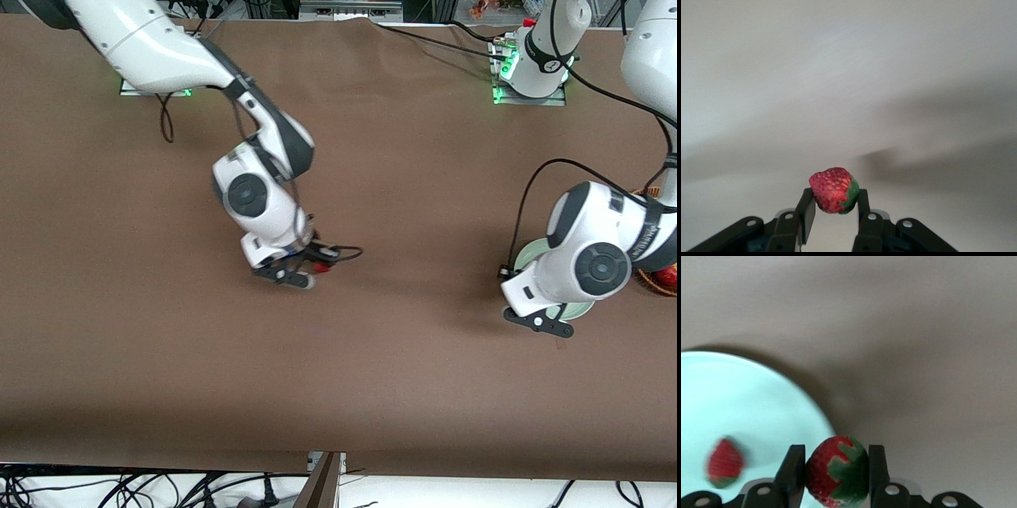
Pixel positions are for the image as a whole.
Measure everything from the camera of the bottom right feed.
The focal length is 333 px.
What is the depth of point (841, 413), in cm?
27.9
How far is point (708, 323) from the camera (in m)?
0.255
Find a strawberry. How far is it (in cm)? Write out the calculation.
Location: (835, 472)
Endpoints: (837, 435), (837, 506)
Size in pixels = 506 − 435 = 71 px
Physical size ≈ 3.0 cm
Depth = focal length × physical size / size in pixels = 333 × 3.0 / 71 = 14.1 cm
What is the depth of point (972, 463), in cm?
29.4
